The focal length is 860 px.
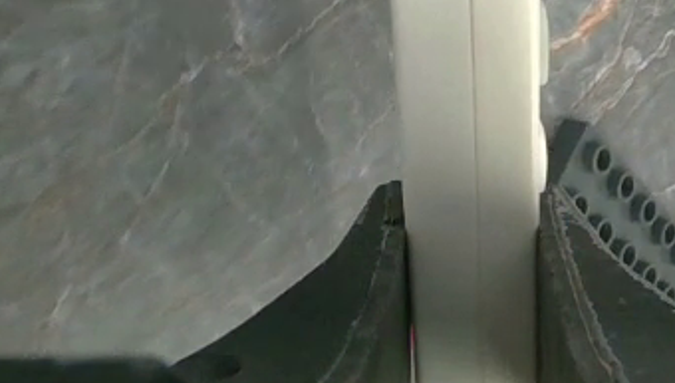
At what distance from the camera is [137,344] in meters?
0.18

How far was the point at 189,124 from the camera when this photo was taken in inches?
6.99

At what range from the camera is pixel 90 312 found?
17.5cm

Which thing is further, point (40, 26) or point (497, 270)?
point (40, 26)

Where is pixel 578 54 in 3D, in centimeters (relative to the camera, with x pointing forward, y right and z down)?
(24.4, 7.1, -4.0)

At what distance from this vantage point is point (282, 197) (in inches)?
7.65

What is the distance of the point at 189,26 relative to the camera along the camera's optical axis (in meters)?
0.17

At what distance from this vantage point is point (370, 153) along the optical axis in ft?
0.68

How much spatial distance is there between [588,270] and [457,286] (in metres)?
0.02

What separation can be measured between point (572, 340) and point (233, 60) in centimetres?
11.1

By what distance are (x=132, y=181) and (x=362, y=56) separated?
2.30 inches

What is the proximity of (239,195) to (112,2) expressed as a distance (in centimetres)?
4.8

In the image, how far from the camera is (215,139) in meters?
0.18

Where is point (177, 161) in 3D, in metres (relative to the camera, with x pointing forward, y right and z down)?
(0.178, -0.031, -0.006)

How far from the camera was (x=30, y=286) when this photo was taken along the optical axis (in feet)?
0.55

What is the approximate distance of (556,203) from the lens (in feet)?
0.41

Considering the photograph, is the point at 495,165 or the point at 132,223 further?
the point at 132,223

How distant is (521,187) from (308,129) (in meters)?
0.09

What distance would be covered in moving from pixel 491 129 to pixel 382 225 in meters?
0.02

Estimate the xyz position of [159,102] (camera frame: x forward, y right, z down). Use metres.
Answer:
(0.173, -0.033, -0.018)
